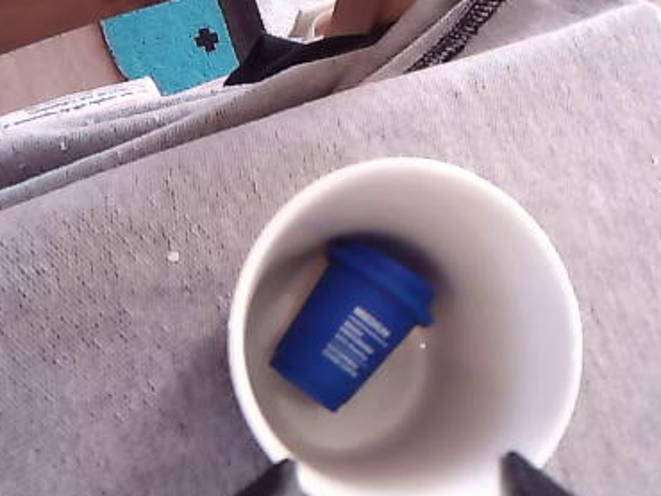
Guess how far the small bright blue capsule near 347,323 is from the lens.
About 21.9 cm

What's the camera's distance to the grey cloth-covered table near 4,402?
About 22.9 cm

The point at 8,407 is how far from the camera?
About 22.8 cm

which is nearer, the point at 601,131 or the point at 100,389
The point at 100,389

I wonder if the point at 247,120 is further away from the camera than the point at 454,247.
Yes

